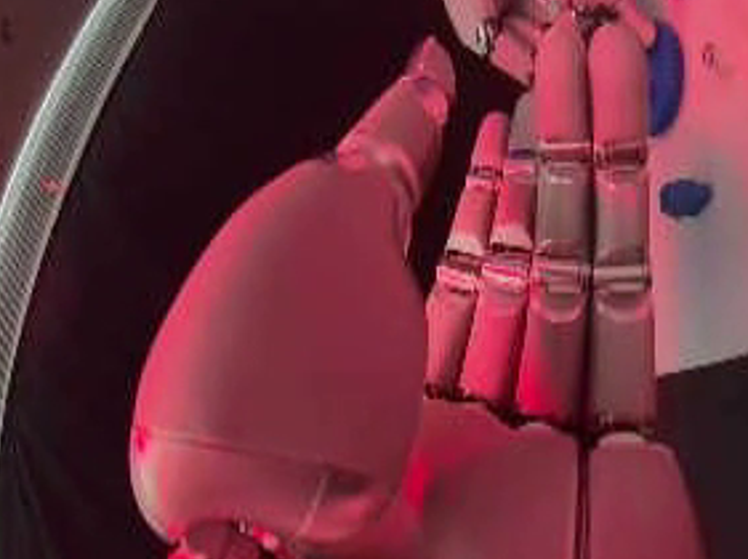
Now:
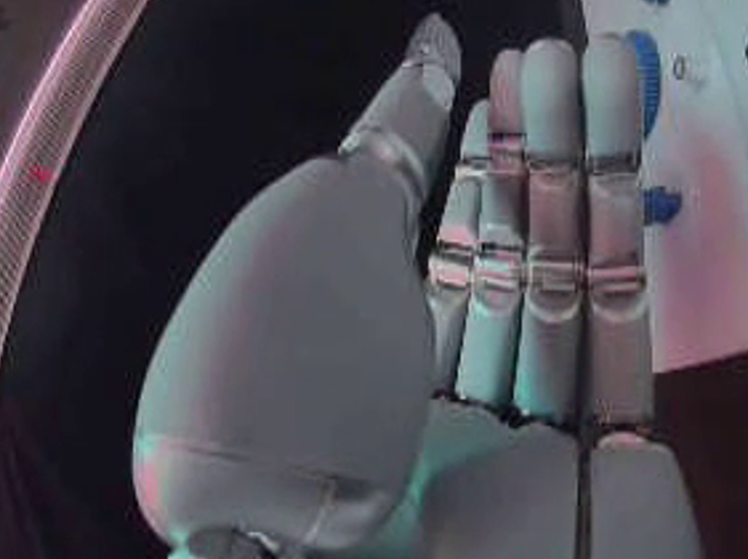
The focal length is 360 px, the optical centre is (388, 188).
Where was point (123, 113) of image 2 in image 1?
[131, 121]
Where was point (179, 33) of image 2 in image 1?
[185, 40]
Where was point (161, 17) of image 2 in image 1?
[166, 24]
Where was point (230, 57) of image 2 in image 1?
[237, 62]
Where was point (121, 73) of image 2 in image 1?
[127, 82]
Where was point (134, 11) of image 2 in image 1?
[140, 20]
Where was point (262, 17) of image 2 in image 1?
[268, 21]
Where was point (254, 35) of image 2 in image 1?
[261, 40]
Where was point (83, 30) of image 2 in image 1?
[89, 40]
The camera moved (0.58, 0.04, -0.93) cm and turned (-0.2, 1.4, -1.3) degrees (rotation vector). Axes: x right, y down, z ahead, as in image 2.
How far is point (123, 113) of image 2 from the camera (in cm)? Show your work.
Same point in image 1: (131, 121)
Lens distortion: too large to triangulate
Estimated depth: about 98.2 cm
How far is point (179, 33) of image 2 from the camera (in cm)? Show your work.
Same point in image 1: (185, 40)
Lens distortion: too large to triangulate
Estimated depth: about 100.1 cm
